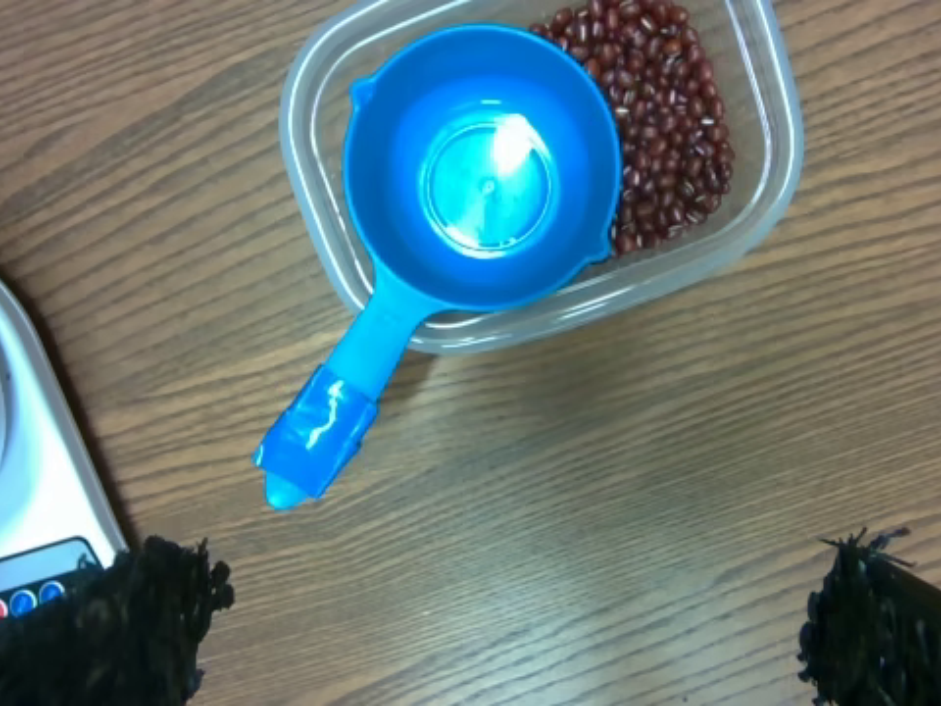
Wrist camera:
The blue scoop closer than 37 cm to the fingertips?
a: No
b: Yes
b
